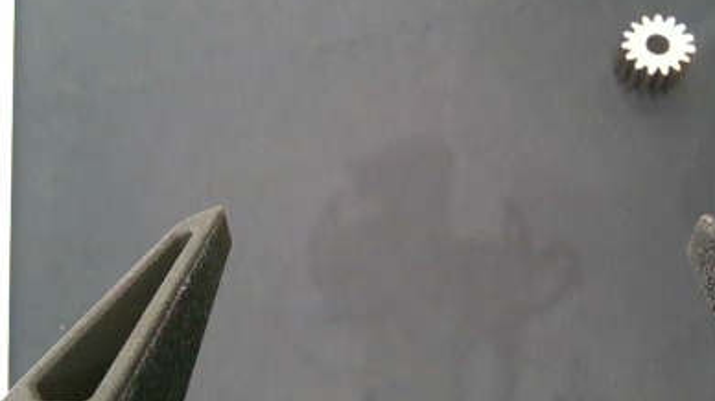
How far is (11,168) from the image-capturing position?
440 millimetres

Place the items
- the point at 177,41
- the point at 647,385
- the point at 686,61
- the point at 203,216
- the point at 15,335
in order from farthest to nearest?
the point at 177,41, the point at 15,335, the point at 686,61, the point at 647,385, the point at 203,216

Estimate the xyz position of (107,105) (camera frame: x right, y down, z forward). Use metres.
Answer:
(-0.175, -0.066, 0.445)

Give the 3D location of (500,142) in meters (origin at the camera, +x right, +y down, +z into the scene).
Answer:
(0.093, -0.037, 0.385)

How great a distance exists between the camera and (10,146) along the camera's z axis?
0.447 m

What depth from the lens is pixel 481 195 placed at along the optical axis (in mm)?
374

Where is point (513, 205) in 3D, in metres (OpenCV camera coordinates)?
(0.098, 0.003, 0.368)

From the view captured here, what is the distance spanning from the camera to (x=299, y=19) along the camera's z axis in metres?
0.446

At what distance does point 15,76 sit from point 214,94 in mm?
155

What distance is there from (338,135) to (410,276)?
0.359 feet

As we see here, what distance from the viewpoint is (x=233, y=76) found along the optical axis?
0.437 meters

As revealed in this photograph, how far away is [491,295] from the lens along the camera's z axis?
351 mm

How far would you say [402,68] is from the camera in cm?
41.7

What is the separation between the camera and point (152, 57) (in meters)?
0.454

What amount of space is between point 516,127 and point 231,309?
21.6cm

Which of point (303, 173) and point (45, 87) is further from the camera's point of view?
point (45, 87)

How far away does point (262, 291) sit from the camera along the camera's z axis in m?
0.377

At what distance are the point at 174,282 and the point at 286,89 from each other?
33.9cm

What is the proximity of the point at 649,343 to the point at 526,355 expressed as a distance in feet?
0.233

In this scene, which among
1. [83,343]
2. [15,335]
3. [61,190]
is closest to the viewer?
[83,343]

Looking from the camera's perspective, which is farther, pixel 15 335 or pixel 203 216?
pixel 15 335

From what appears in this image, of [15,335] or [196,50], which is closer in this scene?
[15,335]

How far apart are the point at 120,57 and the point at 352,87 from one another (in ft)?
0.574
